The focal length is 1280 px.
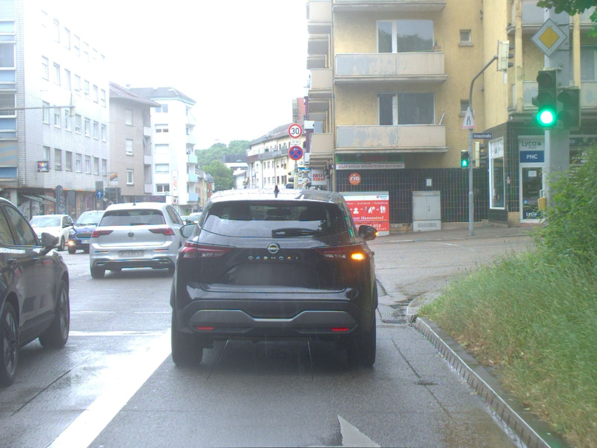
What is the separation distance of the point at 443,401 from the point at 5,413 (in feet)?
10.7

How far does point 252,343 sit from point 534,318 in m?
2.56

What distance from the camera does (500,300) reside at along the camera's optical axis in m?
12.3

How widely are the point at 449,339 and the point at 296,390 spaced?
3.06 m

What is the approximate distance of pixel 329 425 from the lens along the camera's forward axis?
869cm

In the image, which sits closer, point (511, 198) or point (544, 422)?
point (544, 422)

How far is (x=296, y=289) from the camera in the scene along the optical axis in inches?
415

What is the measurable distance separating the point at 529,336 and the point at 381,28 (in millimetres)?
43159

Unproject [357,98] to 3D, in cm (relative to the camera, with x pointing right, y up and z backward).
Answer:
(240, 510, -5210)

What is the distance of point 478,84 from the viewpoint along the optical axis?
52.1 meters

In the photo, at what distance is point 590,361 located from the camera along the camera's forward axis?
8118 mm

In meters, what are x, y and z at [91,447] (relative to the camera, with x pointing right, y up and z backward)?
(-1.27, -1.36, -7.85)

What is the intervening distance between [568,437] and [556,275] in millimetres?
4971

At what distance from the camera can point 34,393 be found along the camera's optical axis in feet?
32.4

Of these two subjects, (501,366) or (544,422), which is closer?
(544,422)

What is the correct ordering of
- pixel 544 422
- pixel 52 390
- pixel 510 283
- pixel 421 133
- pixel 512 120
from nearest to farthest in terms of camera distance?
pixel 544 422 → pixel 52 390 → pixel 510 283 → pixel 512 120 → pixel 421 133

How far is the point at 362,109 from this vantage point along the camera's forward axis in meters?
52.1

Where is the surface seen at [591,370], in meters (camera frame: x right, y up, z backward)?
(1.82, -0.90, -7.91)

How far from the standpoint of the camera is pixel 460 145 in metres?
52.0

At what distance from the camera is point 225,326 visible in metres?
10.5

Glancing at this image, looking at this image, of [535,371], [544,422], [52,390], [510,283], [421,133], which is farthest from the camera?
[421,133]

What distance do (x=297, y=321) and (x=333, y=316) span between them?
0.97 feet

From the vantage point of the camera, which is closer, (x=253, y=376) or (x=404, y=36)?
(x=253, y=376)
